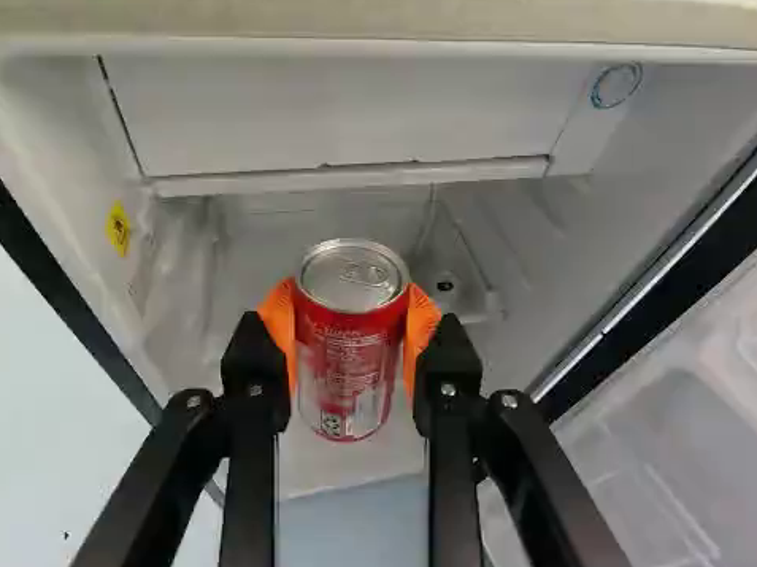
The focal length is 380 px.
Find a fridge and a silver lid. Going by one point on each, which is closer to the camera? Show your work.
Fridge: pixel (595, 156), depth ≈ 33.7 cm
Silver lid: pixel (348, 273), depth ≈ 18.1 cm
Depths: 18.1 < 33.7
Closer: silver lid
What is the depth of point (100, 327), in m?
0.26
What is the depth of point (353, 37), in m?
0.15
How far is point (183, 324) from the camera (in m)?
0.38
